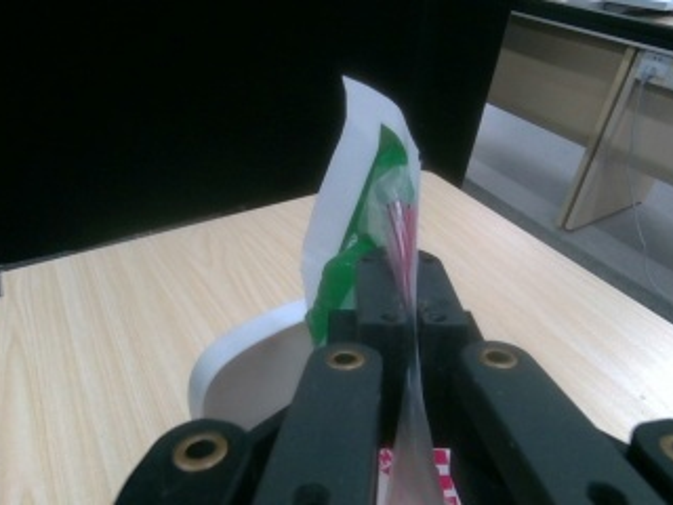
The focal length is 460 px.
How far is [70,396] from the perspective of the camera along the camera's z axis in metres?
0.34

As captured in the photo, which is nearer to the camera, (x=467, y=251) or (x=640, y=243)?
(x=467, y=251)

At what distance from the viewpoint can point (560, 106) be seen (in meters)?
1.69

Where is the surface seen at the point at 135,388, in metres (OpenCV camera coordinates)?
(-0.150, 0.102, 0.346)

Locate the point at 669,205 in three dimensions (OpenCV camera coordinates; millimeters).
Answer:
(1572, -223, 2092)

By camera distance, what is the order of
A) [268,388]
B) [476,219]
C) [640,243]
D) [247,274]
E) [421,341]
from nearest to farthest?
[421,341] < [268,388] < [247,274] < [476,219] < [640,243]

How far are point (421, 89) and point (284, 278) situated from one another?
93.5cm

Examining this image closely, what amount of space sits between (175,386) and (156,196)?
57.2 cm

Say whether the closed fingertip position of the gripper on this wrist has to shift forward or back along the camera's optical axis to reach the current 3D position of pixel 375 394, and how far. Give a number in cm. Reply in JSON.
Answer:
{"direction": "back", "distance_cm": 5.0}

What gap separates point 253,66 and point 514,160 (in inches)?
72.03

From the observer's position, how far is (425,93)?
4.015 feet

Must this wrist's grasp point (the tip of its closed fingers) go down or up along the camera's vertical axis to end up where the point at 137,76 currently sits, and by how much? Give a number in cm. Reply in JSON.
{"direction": "up", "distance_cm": 28.6}

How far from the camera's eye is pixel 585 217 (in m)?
1.83

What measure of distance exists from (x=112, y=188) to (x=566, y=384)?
0.75 metres

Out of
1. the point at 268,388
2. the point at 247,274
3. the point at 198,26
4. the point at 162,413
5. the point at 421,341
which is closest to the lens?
the point at 421,341

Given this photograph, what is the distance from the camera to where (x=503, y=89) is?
1874 mm

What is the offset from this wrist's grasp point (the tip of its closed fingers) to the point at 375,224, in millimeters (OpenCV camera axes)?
(-2, -14, 7)

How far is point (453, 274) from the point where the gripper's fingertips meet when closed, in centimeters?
38.5

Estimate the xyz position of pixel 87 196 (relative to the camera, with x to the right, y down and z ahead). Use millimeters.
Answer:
(-422, -95, 784)

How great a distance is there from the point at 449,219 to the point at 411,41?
1.894 feet

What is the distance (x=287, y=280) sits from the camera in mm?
453

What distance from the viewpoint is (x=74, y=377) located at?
0.35 meters

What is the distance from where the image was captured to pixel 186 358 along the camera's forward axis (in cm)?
37.0

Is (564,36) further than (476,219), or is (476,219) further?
(564,36)

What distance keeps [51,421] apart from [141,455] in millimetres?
72

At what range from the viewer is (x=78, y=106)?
71.3cm

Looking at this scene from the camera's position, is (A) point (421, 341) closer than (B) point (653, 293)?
Yes
